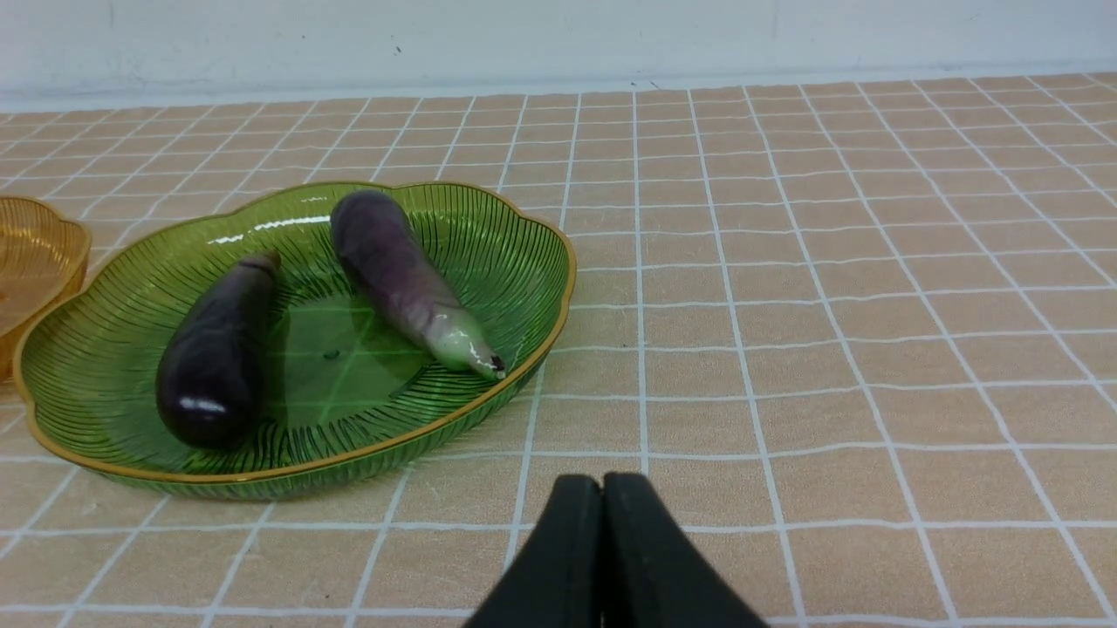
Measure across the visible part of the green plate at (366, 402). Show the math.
True size ≈ 23.5 cm
Opposite edges: (31, 427), (574, 255)
Apparent size = √((574 − 31)² + (427 − 255)²) = 570 px
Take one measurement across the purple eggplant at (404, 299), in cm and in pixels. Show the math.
True size ≈ 3.4 cm
Opposite edges: (382, 315), (441, 275)
Apparent size = √((441 − 382)² + (315 − 275)²) = 71 px
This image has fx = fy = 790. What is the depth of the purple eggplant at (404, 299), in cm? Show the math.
Distance = focal length × true size / apparent size = 790 × 3.4 / 71 = 37.8 cm
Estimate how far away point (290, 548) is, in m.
0.298
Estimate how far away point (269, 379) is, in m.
0.385
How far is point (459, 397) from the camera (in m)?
0.362
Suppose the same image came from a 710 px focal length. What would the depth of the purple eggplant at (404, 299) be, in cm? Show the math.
Distance = focal length × true size / apparent size = 710 × 3.4 / 71 = 34.0 cm
